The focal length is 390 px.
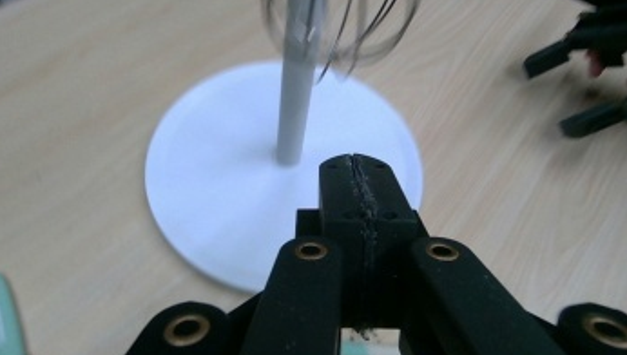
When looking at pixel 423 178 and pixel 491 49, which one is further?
pixel 491 49

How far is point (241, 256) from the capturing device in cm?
25.8

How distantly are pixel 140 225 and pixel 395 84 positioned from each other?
254mm

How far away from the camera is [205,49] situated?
373mm

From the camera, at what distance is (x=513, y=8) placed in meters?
0.461

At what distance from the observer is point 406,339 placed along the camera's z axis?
0.079m

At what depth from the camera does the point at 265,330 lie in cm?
5.5

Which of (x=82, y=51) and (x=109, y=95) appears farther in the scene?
(x=82, y=51)

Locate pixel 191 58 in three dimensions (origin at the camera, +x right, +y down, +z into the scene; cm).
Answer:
(-11.4, -11.2, 36.5)

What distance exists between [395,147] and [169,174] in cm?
17.6

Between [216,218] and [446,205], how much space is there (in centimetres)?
17.4

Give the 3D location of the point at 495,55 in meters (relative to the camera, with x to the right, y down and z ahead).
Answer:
(0.194, -0.131, 0.411)

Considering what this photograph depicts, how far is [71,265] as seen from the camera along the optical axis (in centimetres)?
25.5

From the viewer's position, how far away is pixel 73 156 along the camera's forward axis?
297mm

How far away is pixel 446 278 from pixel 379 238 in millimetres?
17

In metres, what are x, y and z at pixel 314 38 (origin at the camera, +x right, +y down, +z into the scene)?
(0.001, -0.072, 0.202)

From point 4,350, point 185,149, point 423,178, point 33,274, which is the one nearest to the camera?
point 4,350

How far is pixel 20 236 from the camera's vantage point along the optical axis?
26.2 centimetres

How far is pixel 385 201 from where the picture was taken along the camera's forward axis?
0.088 m

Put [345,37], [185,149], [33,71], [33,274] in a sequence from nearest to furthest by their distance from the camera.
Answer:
[33,274]
[185,149]
[33,71]
[345,37]

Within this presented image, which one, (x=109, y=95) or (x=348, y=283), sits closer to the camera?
(x=348, y=283)

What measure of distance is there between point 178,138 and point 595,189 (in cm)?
34.6

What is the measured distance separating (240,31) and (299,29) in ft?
0.721
